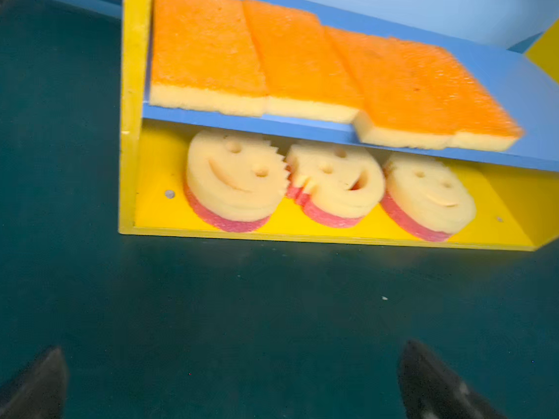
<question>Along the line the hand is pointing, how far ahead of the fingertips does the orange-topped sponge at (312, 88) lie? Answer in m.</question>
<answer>0.159</answer>
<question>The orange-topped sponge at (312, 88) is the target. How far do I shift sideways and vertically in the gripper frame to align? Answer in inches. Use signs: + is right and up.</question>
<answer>[+2.3, +1.3]</answer>
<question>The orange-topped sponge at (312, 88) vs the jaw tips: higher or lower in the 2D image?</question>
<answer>higher</answer>
